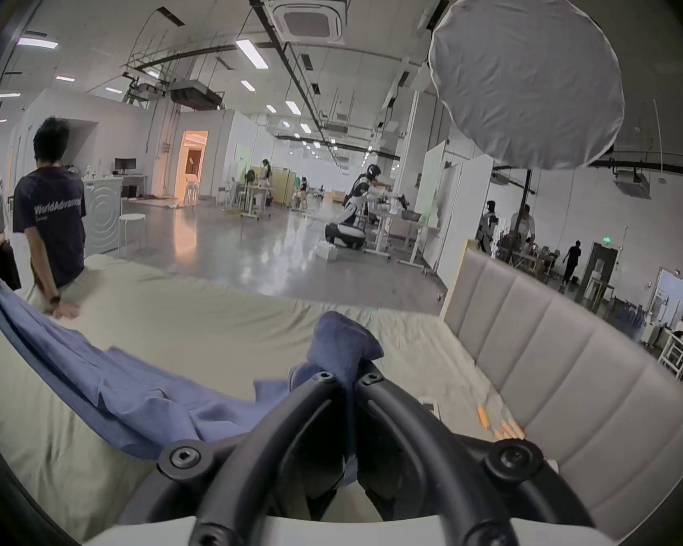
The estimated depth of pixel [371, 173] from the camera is 3.99 metres.
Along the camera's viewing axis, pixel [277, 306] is 0.87 metres out.
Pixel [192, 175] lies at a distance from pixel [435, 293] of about 7.56 metres.
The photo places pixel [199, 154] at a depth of 5.84 metres.
